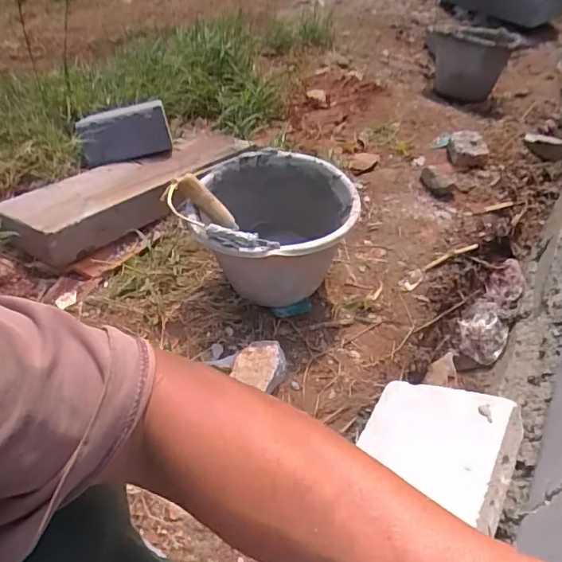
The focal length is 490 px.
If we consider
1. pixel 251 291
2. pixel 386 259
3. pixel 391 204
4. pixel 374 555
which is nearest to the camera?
pixel 374 555

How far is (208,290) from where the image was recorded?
95.4cm

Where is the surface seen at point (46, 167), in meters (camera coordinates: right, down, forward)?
(-0.537, -0.260, 1.115)

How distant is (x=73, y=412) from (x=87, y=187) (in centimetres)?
91.1

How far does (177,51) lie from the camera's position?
5.385 ft

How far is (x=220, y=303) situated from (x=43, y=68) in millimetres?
1445

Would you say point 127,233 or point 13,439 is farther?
point 127,233

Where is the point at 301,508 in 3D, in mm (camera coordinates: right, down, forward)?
(9, 102, 218)

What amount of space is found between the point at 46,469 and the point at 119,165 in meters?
1.02

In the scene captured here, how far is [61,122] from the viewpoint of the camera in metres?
1.29

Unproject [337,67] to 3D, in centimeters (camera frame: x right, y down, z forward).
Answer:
(22.2, -84.4, 192.0)

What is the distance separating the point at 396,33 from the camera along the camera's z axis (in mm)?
2306

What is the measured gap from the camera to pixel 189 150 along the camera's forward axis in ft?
4.17

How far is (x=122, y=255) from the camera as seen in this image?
3.193ft

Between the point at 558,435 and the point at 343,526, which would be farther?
the point at 558,435

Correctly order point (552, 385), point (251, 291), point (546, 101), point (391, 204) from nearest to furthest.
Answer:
point (552, 385)
point (251, 291)
point (391, 204)
point (546, 101)

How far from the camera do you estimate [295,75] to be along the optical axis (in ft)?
5.64

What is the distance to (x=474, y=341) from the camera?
100.5 centimetres

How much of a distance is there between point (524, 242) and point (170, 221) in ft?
2.76

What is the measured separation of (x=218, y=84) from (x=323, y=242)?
0.96 m

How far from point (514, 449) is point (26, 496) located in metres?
0.63

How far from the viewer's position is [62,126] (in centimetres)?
127.7

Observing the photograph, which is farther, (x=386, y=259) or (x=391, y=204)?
(x=391, y=204)
